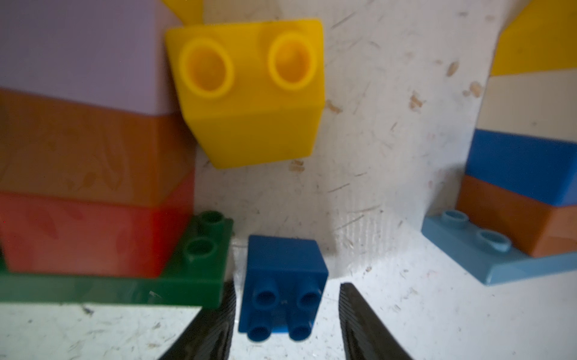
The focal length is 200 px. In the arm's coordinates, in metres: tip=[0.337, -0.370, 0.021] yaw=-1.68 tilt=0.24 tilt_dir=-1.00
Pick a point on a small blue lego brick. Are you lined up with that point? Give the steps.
Small blue lego brick: at (479, 248)
Where the gripper would land: (287, 294)
Error right in the picture ~ 0.071 m
Error up in the picture ~ 0.030 m
Picture right, in the arm's axes = (cos(yaw), sin(yaw)) = (cos(-1.68), sin(-1.68)) = (-0.109, -0.994)
Picture up, in the arm's axes = (-sin(yaw), cos(yaw)) = (0.994, -0.109)
Move = error right * picture right + error up * picture up = 0.071 * (-0.109, -0.994) + 0.030 * (0.994, -0.109) = (0.022, -0.074) m
New position = tip + move = (0.337, -0.370) + (0.022, -0.074) = (0.359, -0.444) m
Distance to move = sqrt(0.022**2 + (-0.074)**2) = 0.077 m
Lined up (within 0.02 m)? 0.077 >= 0.02, so no
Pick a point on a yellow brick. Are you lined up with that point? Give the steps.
Yellow brick: at (249, 70)
Where the gripper would land: (287, 294)
Error right in the picture ~ -0.012 m
Error up in the picture ~ 0.085 m
Picture right, in the arm's axes = (cos(yaw), sin(yaw)) = (cos(-1.68), sin(-1.68)) = (-0.109, -0.994)
Picture up, in the arm's axes = (-sin(yaw), cos(yaw)) = (0.994, -0.109)
Move = error right * picture right + error up * picture up = -0.012 * (-0.109, -0.994) + 0.085 * (0.994, -0.109) = (0.086, 0.003) m
New position = tip + move = (0.337, -0.370) + (0.086, 0.003) = (0.423, -0.367) m
Distance to move = sqrt(0.086**2 + 0.003**2) = 0.086 m
Lined up (within 0.02 m)? 0.086 >= 0.02, so no
